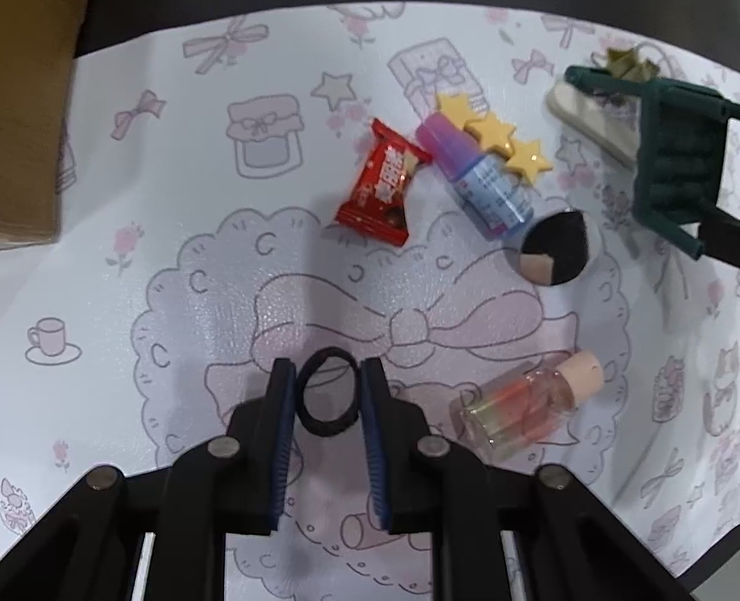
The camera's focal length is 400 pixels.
Can you tell me whether the black sponge near <557, 245> or the spot at pixel <524, 27> is closer to the camera? Tell me briefly. Going with the black sponge near <557, 245>.
Camera distance of the beige file near <589, 124>? Use centimetres. Answer in a sentence. Its depth is about 19.2cm.
Report the depth value at the blue-purple bottle near <479, 177>. Use centimetres. Tell me briefly. Roughly 16.1cm from the viewpoint.
Calculate the distance from the beige file near <589, 124> to the yellow star clip near <492, 131>. Use centimetres. Tell me briefly. Looks like 7.2cm.
What is the true 3D distance from the spot at pixel <386, 327> to the black sponge near <557, 245>? Use centimetres. Answer in a sentence. I get 8.6cm.
what's the real distance the blue-purple bottle near <479, 177> to the patterned mat near <121, 330>
Use centimetres. Tell me briefly. Roughly 18.3cm in a straight line.
Depth to the spot at pixel <294, 73>, please. Use centimetres. Tell me briefly. 17.9cm from the camera.
